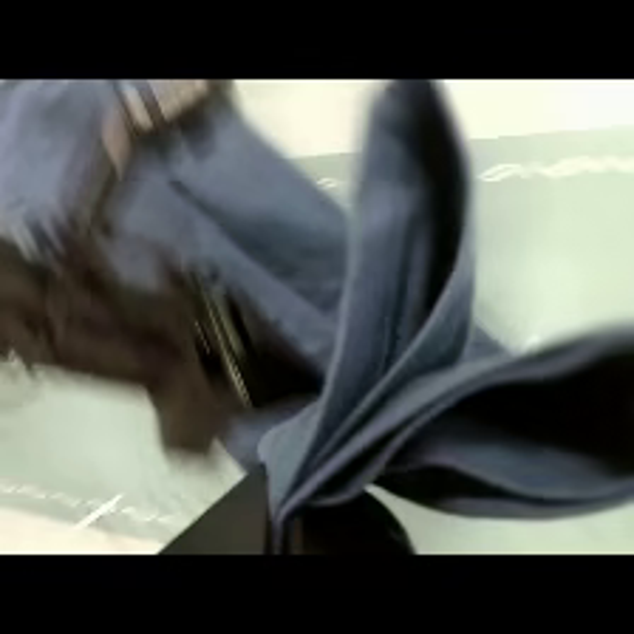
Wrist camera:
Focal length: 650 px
Of the spot at pixel (80,533) and the spot at pixel (312,176), the one nearer the lens is the spot at pixel (312,176).
